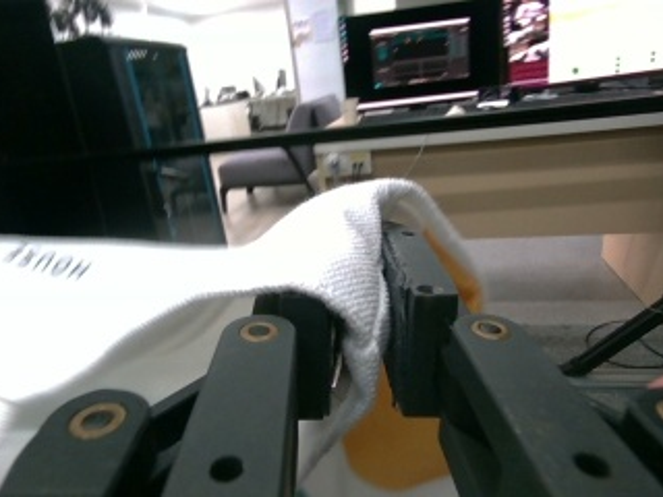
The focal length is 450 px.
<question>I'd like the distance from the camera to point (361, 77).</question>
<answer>Roughly 177.8 centimetres from the viewpoint.</answer>
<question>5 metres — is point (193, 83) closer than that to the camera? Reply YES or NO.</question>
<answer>YES</answer>
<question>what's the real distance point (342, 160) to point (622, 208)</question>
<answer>About 94.7 centimetres, straight-line.</answer>
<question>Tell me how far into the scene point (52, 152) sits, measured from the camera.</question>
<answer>Approximately 138.9 centimetres.</answer>
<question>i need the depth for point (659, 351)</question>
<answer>142.7 centimetres or so.</answer>
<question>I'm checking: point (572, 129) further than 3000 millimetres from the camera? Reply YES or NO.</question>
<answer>NO</answer>
